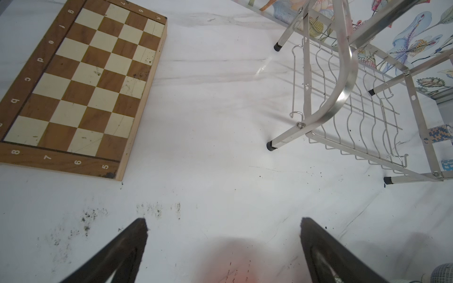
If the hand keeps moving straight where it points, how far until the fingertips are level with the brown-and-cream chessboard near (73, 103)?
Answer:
Still 11.5 centimetres.
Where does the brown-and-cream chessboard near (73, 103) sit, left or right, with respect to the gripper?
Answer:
Should be left.
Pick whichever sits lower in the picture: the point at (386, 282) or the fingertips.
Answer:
In the picture, the point at (386, 282) appears lower than the fingertips.
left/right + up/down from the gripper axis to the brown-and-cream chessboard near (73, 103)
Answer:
It's 17.1 centimetres to the left and 3.9 centimetres up.
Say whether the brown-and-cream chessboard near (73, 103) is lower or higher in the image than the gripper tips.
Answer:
In the image, the brown-and-cream chessboard near (73, 103) appears higher than the gripper tips.
